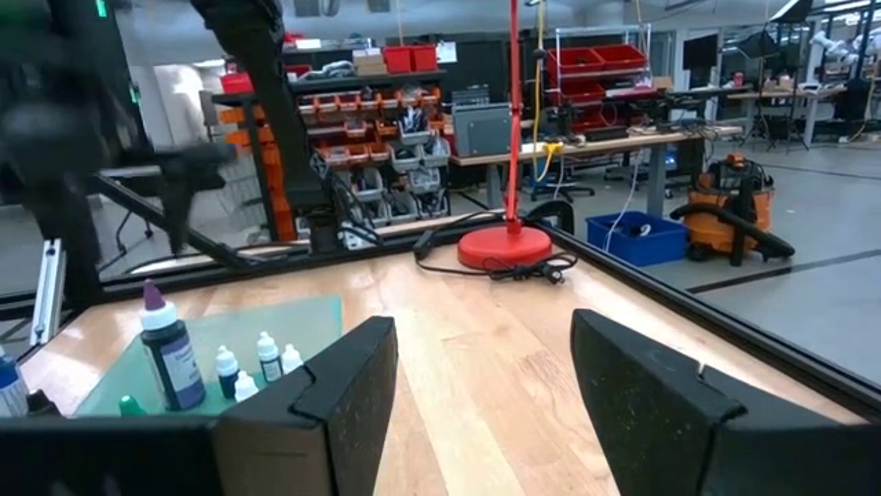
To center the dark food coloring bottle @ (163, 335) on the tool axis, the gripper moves 0.240 m to the left and 0.137 m down.
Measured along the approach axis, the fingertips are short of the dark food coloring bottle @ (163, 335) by 0.219 m.
